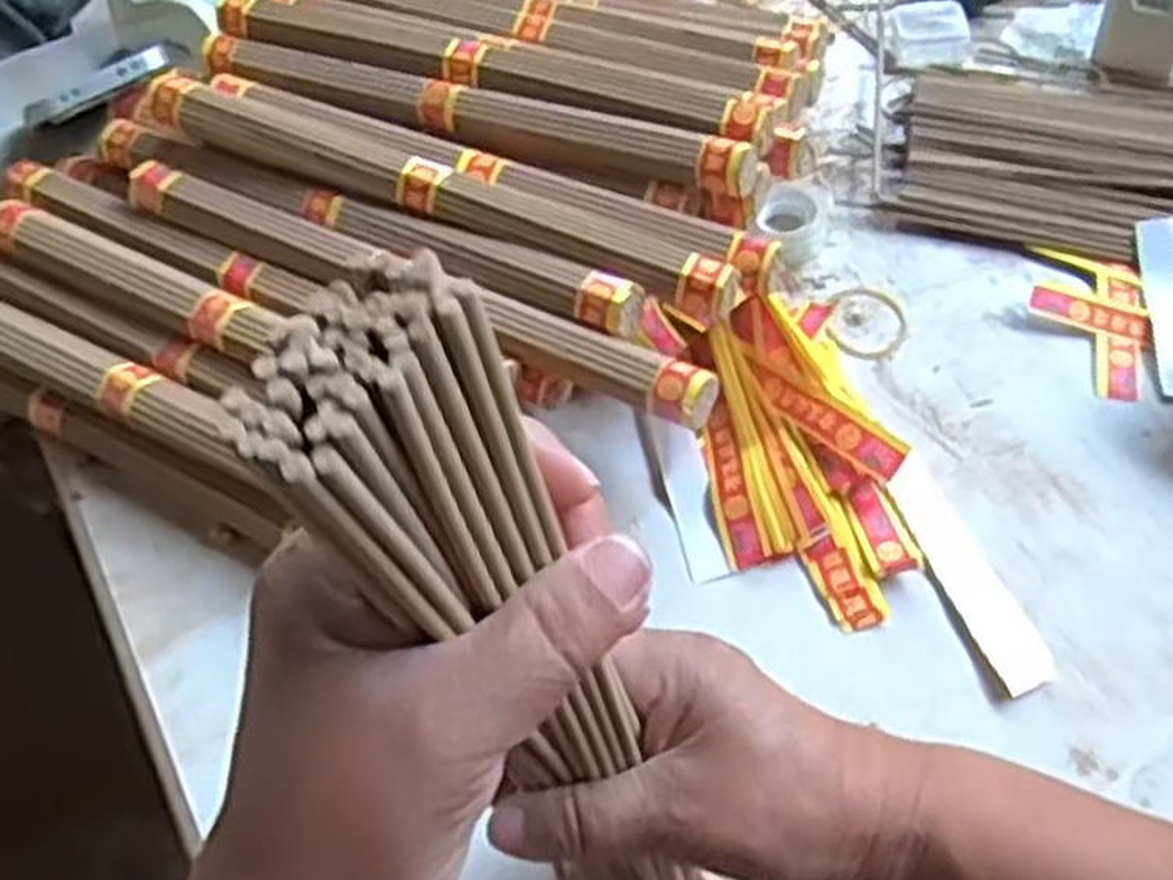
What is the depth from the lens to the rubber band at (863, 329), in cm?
59.3
